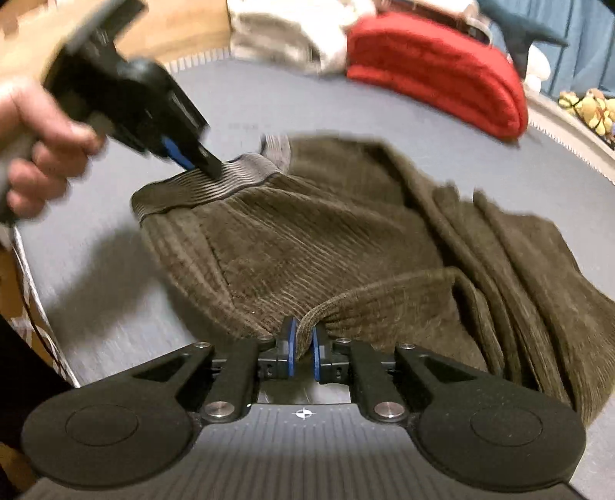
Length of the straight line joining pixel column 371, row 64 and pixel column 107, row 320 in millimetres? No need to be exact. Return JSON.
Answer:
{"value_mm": 993}
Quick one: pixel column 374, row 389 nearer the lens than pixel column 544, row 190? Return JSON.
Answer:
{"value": true}
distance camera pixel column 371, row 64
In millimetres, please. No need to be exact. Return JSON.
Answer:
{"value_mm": 786}
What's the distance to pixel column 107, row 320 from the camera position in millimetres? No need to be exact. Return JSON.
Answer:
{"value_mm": 247}
